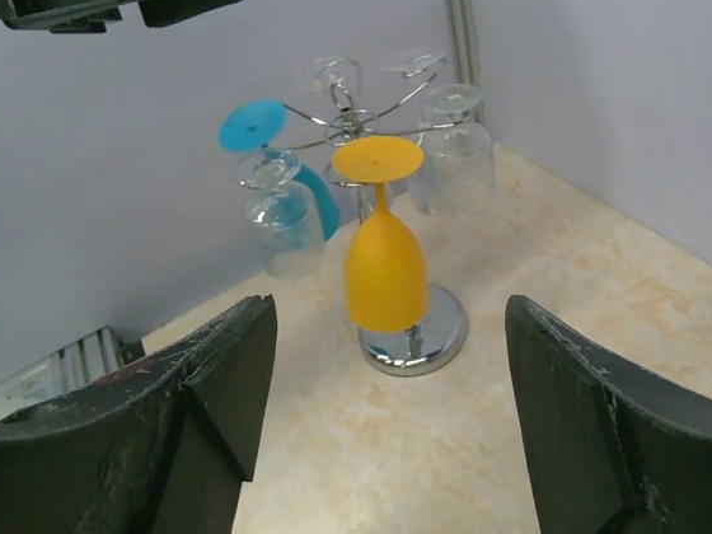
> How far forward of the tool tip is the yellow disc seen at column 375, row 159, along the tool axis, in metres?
Roughly 0.261 m.
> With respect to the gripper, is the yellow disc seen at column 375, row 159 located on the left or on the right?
Left.
